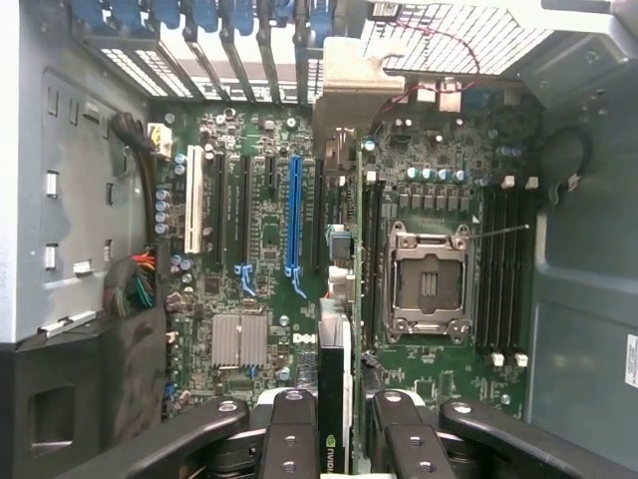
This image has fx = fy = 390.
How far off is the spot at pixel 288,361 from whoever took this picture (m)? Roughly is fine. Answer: 0.33
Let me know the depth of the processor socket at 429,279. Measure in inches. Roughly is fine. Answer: 13
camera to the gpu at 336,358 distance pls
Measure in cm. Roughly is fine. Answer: 12
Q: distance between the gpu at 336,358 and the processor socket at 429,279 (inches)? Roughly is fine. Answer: 9
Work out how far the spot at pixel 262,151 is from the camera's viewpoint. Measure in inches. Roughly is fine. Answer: 13
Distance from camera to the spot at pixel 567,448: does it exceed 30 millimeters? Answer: Yes.
